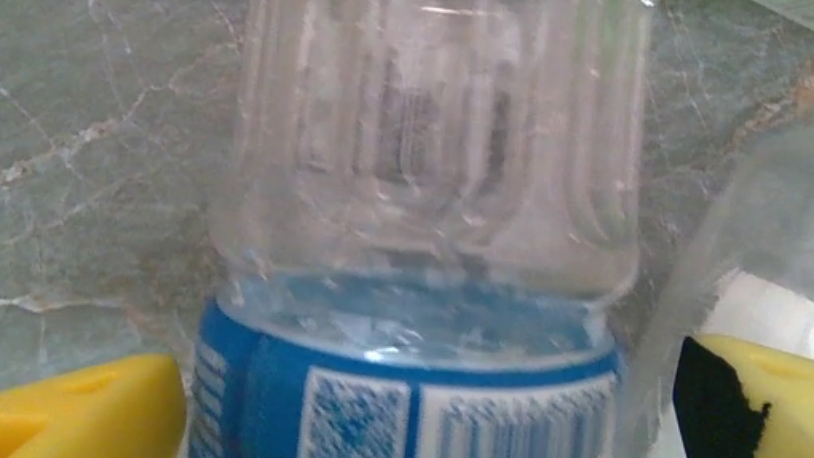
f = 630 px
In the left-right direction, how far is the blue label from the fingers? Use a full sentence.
For the fingers to line up with the blue label, the hand should shift 14 mm to the left.
